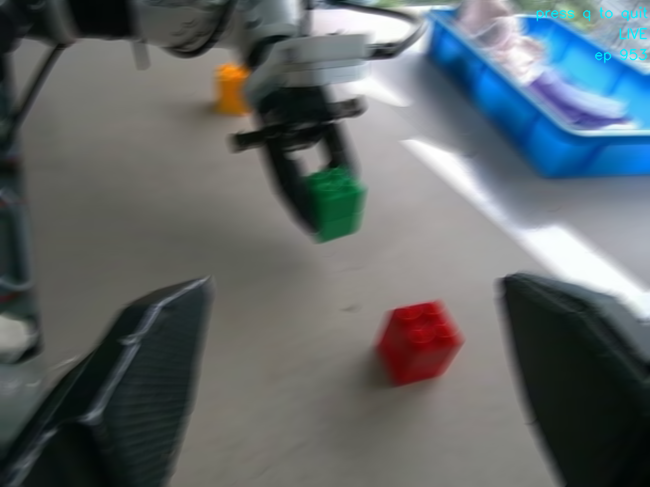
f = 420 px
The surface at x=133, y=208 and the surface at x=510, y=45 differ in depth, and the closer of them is the surface at x=133, y=208.
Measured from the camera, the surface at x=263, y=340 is 247 millimetres away.
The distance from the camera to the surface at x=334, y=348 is 248 millimetres.
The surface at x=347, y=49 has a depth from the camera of 235 millimetres.
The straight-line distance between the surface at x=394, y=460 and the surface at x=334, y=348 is 67 millimetres.
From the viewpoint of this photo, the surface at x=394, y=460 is 208 millimetres away.
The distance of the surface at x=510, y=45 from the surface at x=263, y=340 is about 480 millimetres.
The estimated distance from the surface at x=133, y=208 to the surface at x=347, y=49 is 189 millimetres.
